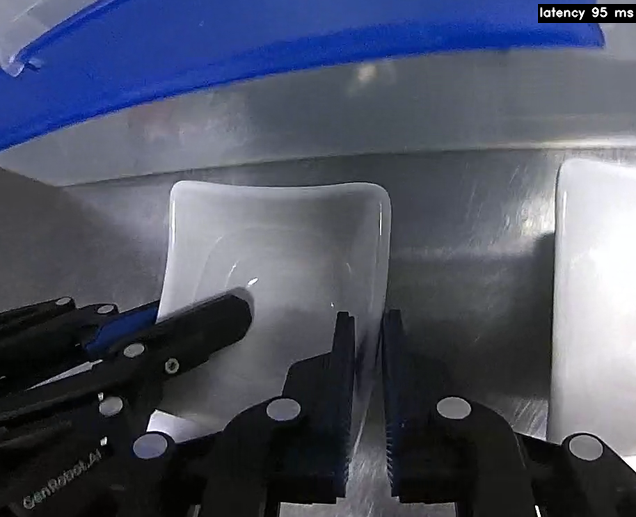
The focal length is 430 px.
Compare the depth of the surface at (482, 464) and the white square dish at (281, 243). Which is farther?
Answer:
the white square dish at (281, 243)
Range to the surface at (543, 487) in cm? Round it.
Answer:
7 cm
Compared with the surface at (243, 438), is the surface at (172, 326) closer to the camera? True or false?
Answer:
false
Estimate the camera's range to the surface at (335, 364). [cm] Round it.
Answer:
10 cm
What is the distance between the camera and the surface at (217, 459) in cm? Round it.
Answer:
7 cm
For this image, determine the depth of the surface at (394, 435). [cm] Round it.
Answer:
8 cm
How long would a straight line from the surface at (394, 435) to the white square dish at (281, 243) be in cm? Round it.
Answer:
9 cm
